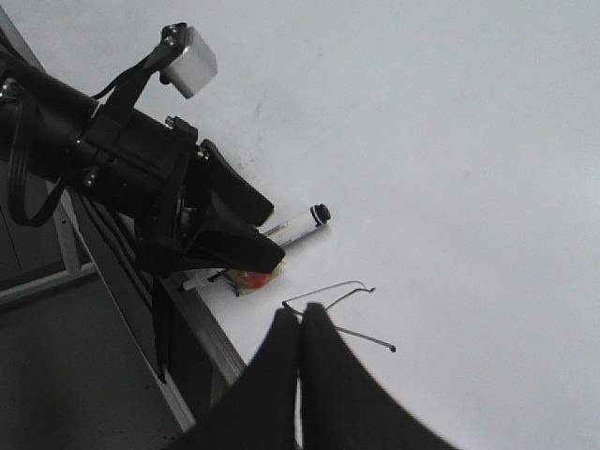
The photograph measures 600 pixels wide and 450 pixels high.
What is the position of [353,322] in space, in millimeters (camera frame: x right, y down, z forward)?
(34, 72, 311)

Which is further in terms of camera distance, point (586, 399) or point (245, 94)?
point (245, 94)

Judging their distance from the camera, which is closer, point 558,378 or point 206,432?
point 206,432

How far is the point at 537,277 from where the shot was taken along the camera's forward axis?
269 millimetres

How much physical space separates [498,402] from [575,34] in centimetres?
23.8

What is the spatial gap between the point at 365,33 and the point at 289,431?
0.37m

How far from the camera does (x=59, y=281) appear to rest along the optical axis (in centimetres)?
137.5

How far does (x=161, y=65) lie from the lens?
249mm

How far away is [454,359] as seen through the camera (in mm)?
275

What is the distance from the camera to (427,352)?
0.930 feet

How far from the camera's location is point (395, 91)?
1.160ft

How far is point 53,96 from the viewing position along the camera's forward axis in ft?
0.80

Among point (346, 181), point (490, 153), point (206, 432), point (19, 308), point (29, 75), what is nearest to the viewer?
point (206, 432)

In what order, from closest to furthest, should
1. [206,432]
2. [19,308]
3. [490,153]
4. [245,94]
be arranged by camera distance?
[206,432], [490,153], [245,94], [19,308]

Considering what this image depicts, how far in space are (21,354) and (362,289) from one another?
127.3cm

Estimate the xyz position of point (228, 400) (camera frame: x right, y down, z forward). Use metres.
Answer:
(-0.012, 0.029, 0.073)

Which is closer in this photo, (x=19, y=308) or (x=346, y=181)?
(x=346, y=181)

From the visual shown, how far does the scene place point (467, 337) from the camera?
0.28 meters

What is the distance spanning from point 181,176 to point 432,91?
0.634ft

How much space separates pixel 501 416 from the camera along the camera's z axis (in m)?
0.26

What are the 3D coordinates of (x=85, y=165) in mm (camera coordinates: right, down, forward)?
(-121, -28, 257)

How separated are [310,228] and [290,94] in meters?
0.14

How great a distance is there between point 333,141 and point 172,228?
0.16 metres
